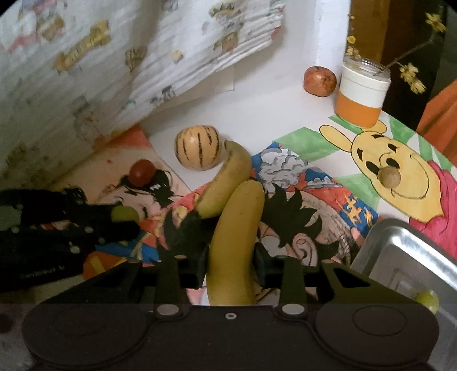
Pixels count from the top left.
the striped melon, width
About 5.3 centimeters.
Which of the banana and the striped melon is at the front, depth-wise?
The banana.
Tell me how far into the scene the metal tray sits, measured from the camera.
About 14.8 centimeters.
